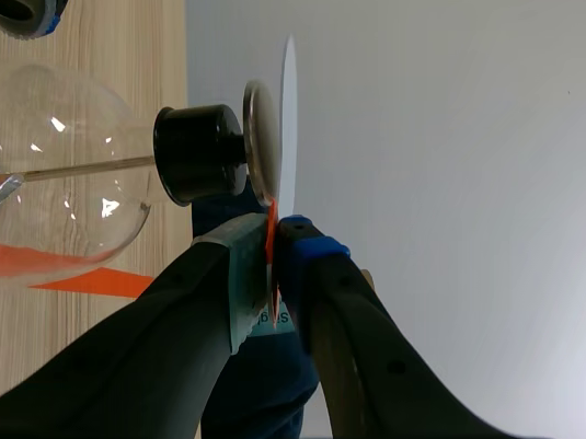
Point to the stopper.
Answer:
(199, 156)

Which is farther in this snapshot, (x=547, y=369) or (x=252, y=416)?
(x=547, y=369)

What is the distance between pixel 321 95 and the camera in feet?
2.858

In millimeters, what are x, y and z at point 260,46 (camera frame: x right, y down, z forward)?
(-62, -332, 825)

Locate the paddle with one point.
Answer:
(288,104)

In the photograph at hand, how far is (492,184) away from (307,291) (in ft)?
3.171

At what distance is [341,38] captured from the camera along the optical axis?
0.821 meters

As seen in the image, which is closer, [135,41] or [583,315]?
[135,41]

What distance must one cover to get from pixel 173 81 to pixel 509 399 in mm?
1387

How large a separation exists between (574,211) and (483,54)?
447 millimetres

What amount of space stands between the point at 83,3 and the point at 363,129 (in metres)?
0.644

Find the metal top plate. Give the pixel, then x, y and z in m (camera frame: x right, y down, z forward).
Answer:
[260,141], at (-0.011, -0.027, 0.148)

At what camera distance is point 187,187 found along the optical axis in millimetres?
164

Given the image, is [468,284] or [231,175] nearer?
[231,175]

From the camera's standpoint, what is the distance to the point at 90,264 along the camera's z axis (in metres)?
0.293

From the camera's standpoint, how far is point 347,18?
2.640 ft

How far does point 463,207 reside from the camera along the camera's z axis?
3.215ft

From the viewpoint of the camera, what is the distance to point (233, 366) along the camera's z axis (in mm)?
512

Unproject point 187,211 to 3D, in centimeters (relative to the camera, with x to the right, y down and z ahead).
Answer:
(-12.0, -0.9, 49.8)

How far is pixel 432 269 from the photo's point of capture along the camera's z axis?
3.515 feet
